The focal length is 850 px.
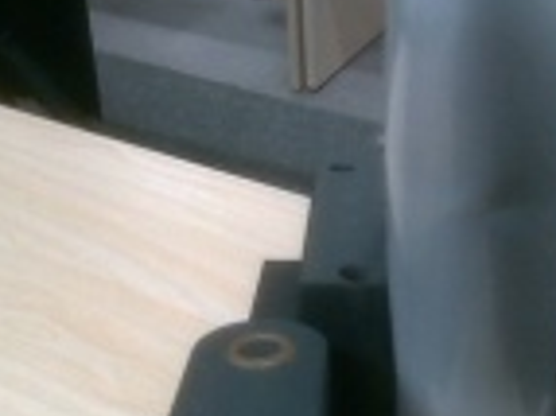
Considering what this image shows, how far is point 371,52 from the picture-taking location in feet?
6.780

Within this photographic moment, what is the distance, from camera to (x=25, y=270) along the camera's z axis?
0.498 meters

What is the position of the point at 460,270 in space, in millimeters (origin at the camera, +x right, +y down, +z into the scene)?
(14, 5, 64)

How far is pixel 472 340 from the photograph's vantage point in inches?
2.65

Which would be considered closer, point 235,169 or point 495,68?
point 495,68

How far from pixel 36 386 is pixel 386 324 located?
378mm

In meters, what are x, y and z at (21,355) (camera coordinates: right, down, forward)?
(-0.126, 0.073, 0.444)

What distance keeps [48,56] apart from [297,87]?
590 millimetres

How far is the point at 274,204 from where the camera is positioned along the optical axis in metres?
0.532

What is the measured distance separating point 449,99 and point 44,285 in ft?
1.491

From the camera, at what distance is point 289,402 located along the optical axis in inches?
2.55

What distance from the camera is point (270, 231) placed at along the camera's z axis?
51.0 cm

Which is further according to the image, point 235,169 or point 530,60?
point 235,169

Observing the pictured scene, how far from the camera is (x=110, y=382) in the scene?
1.394 feet

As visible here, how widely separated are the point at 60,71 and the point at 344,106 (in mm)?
615

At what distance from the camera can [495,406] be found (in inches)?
2.78

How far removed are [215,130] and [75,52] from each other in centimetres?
37.6

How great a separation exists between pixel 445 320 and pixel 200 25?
226.3 centimetres

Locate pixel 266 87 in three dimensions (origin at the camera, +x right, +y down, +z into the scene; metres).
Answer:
(-0.022, -0.283, 1.974)

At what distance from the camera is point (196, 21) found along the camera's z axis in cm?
228.1
